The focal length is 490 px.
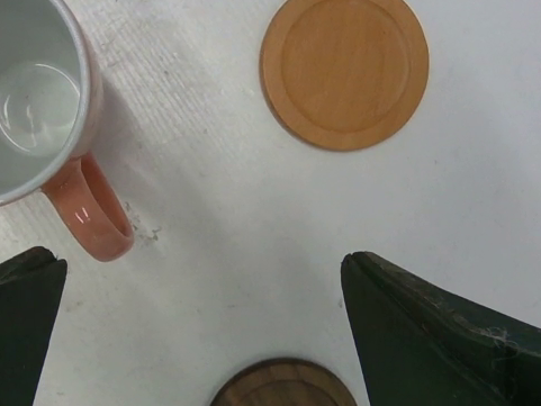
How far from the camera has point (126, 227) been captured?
0.669ft

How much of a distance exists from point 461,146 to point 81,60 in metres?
0.21

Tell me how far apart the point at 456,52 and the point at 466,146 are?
52mm

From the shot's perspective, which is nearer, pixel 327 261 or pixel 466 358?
pixel 466 358

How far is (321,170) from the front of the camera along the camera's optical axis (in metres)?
0.27

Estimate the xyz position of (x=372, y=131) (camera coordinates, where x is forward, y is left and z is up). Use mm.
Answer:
(268, -53, 38)

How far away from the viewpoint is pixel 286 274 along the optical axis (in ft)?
0.90

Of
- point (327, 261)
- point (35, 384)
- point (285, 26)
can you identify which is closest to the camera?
point (35, 384)

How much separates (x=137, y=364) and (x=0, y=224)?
0.11 metres

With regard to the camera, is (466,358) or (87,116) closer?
(466,358)

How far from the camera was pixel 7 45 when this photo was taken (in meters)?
0.20

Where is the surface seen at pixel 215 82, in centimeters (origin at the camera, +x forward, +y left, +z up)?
(25.5, 3.0, 6.3)

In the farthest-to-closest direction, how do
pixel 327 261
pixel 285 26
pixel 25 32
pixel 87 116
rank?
pixel 327 261 > pixel 285 26 > pixel 25 32 > pixel 87 116

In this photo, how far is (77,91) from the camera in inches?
9.32

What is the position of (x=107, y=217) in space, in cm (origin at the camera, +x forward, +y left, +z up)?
(17.5, 6.0, -0.5)

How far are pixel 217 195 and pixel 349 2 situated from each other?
0.399ft

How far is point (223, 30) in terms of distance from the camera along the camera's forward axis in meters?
0.25

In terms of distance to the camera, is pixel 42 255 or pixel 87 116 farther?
pixel 87 116

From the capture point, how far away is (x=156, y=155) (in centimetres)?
25.3

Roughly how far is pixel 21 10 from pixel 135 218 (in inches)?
4.74

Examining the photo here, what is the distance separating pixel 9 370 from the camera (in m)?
0.10

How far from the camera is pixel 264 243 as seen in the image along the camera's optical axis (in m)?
0.27
